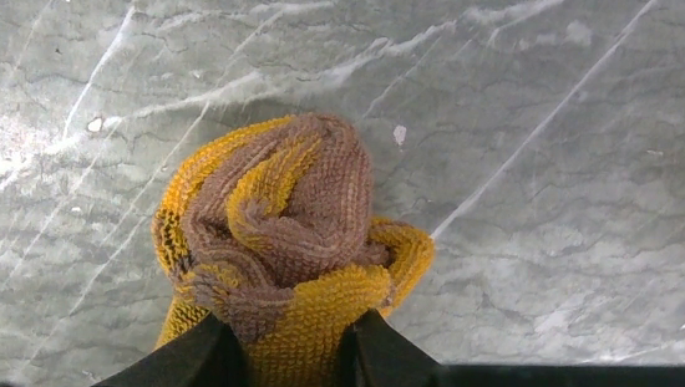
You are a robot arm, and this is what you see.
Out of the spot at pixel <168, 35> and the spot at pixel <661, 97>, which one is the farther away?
The spot at pixel <661, 97> sits farther back.

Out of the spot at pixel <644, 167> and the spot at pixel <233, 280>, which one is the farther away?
The spot at pixel <644, 167> sits farther back.

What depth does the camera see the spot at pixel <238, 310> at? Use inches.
That's 4.2 inches.

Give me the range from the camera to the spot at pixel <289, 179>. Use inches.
4.7 inches, roughly.

